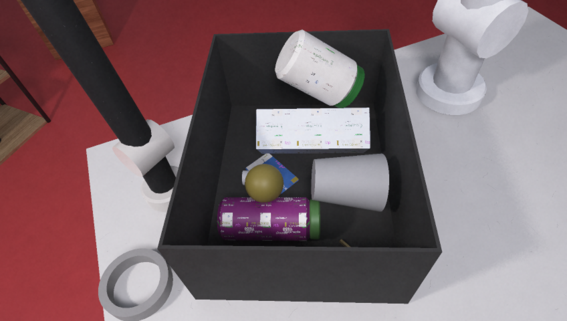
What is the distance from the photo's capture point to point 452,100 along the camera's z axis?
2.311 ft

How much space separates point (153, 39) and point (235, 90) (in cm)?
157.9

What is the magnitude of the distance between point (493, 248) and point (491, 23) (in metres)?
0.341

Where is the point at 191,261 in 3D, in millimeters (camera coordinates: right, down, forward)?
(-105, 116, 427)

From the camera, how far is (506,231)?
574mm

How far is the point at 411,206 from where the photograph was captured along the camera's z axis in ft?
1.576

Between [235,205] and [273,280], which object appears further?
[235,205]

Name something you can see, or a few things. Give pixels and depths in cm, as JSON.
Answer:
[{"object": "jar", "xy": [269, 219], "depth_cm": 53.7}, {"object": "cup", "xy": [352, 181], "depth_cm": 51.5}]

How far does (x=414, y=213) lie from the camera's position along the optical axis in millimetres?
468

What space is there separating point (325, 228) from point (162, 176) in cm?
27.0

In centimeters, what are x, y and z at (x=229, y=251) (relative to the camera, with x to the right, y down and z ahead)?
(-5.9, 9.7, 40.0)

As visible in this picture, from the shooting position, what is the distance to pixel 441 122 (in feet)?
2.357

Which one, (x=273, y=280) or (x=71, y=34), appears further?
(x=273, y=280)

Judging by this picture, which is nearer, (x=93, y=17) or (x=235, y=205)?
(x=235, y=205)

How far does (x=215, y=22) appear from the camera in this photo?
2.155m

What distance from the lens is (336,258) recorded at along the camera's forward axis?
405 millimetres

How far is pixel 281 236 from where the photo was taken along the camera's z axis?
54.4 centimetres

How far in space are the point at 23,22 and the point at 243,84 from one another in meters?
2.269
